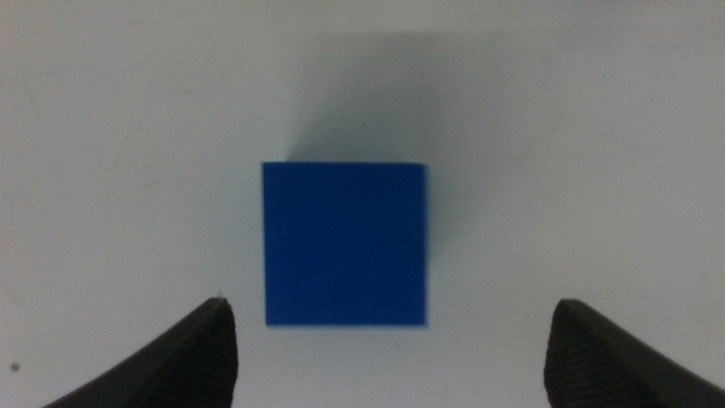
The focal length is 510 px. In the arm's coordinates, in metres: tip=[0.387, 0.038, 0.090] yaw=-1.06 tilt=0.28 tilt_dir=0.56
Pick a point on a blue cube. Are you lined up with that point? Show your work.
Blue cube: at (343, 207)
Going straight down, the gripper lands at: (386, 301)
Offset right in the image: about -0.013 m
Offset up in the image: about 0.027 m
Image right, in the arm's axes = (cos(yaw), sin(yaw)) = (cos(-1.06), sin(-1.06)) = (0.489, -0.872)
Image up, in the arm's axes = (-sin(yaw), cos(yaw)) = (0.872, 0.489)
Move = offset right * image right + offset up * image up = -0.013 * (0.489, -0.872) + 0.027 * (0.872, 0.489) = (0.017, 0.025) m
New position = tip + move = (0.387, 0.038) + (0.017, 0.025) = (0.404, 0.063) m
Length of the move = sqrt(0.017^2 + 0.025^2) = 0.030 m
Lined up (within 0.02 m)? 0.030 >= 0.02, so no
